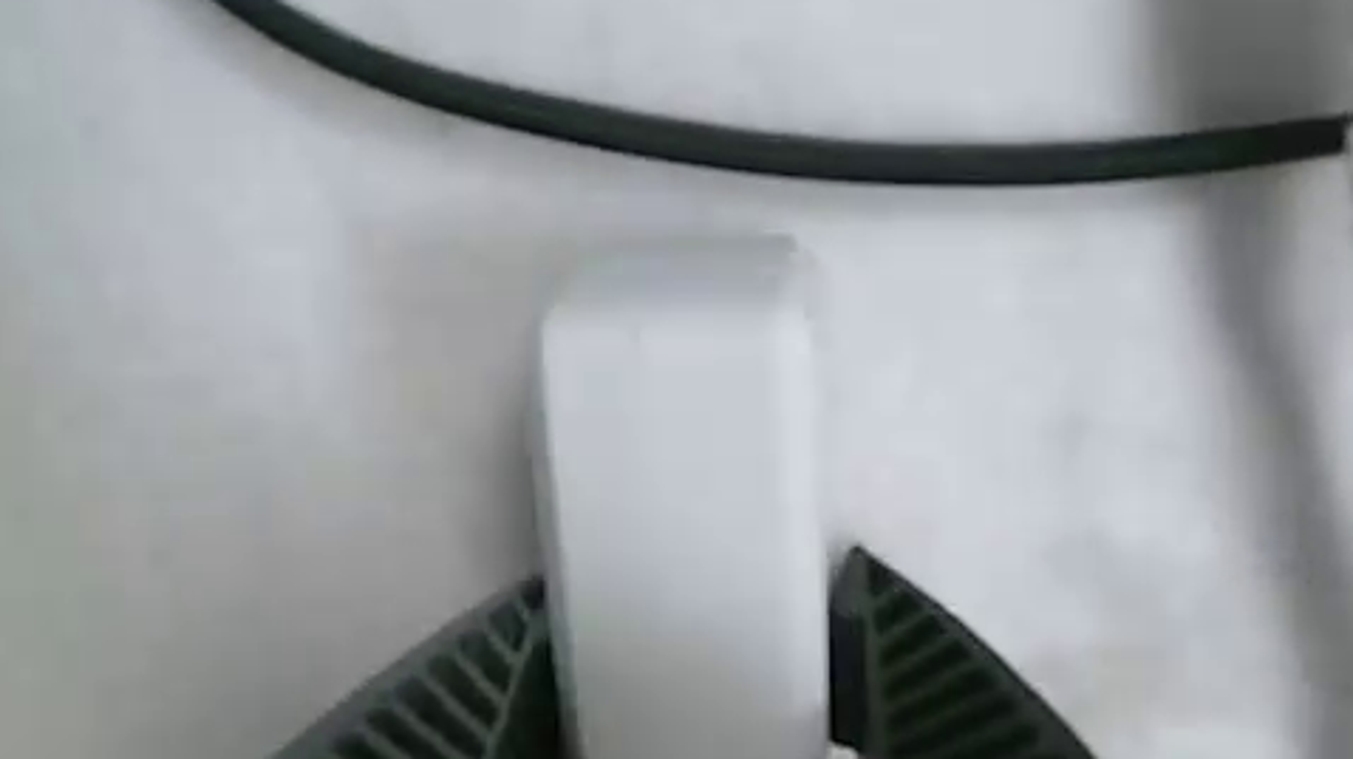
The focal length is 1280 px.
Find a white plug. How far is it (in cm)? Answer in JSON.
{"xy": [675, 423], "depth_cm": 9.6}
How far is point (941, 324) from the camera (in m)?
0.112
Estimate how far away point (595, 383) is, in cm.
9.6
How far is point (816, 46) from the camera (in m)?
0.107
